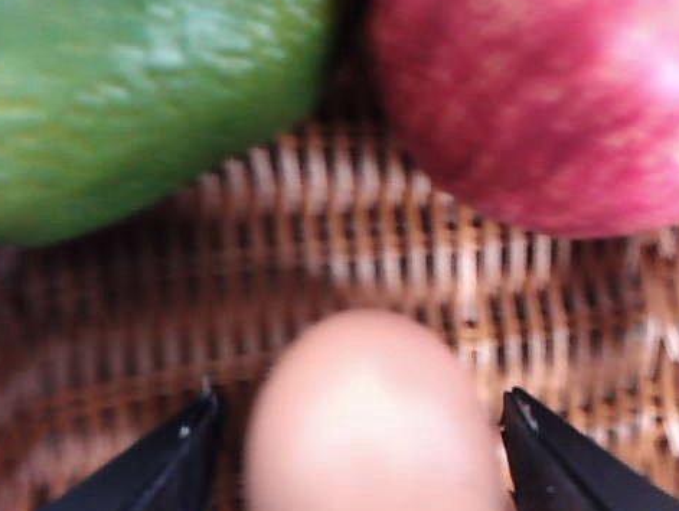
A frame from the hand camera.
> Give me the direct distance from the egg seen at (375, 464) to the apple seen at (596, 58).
65 mm
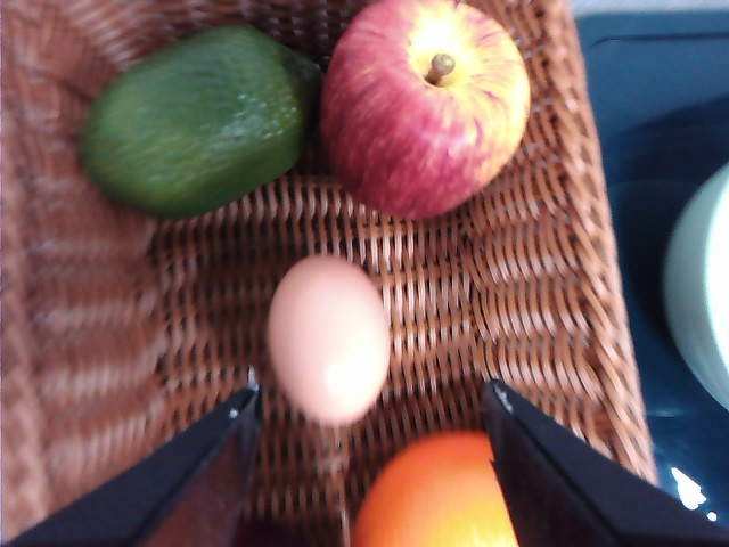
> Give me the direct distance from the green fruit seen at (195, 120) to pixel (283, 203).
62 mm
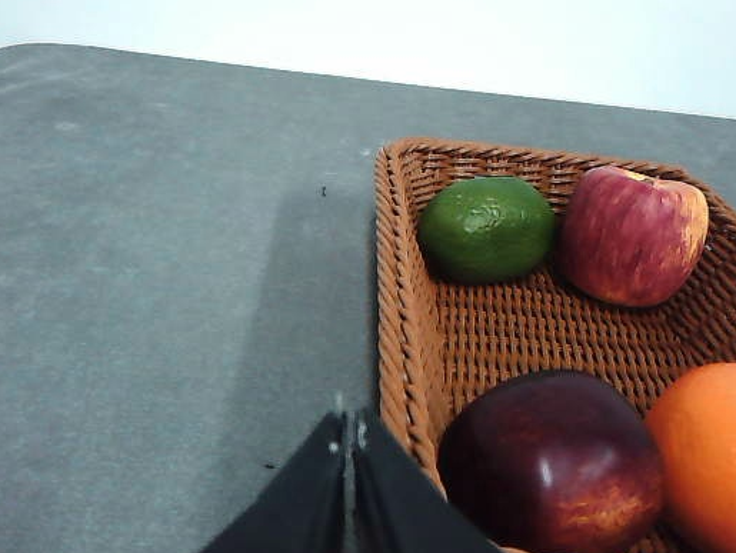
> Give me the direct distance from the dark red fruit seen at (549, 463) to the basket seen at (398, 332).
70 mm
